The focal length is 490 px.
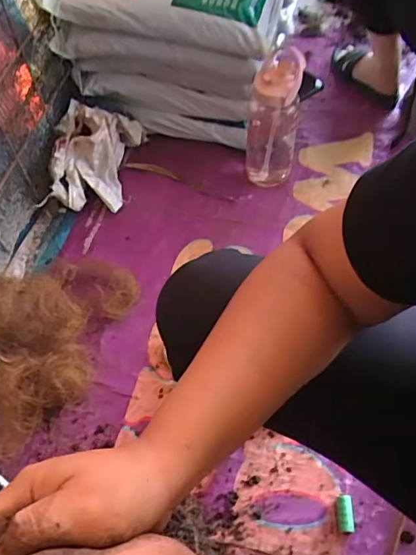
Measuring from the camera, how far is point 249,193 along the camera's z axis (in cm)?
114.8

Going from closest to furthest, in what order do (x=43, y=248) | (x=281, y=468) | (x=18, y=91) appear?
(x=281, y=468) → (x=18, y=91) → (x=43, y=248)

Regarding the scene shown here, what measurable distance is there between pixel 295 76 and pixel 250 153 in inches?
9.61

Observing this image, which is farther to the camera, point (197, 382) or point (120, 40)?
point (120, 40)

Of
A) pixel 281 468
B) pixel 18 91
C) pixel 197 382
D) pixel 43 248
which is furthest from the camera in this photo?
pixel 43 248

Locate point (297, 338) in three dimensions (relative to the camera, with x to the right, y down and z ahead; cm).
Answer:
(6.6, 4.5, 36.2)

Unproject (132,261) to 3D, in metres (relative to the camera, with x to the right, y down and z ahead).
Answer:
(-0.170, -0.037, 1.095)

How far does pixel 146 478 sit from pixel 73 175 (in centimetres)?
90.2

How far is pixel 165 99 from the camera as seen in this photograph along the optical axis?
114.4 centimetres

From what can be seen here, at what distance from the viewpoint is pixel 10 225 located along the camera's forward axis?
1.042 metres

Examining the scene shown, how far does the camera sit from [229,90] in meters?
1.067

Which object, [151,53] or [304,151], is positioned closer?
[151,53]

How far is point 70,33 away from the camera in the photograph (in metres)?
1.027

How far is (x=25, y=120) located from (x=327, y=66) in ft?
2.794

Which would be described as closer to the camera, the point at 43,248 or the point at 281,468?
the point at 281,468

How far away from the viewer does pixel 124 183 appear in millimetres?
1154

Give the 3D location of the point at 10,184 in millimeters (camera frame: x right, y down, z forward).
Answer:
(-417, -195, 1022)

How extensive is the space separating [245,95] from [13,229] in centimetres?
58.7

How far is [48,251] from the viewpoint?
1.092 metres

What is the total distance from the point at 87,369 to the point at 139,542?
2.166 ft

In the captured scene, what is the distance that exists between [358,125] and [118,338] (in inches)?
33.13

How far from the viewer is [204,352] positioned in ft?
1.145

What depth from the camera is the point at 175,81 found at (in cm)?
109.2
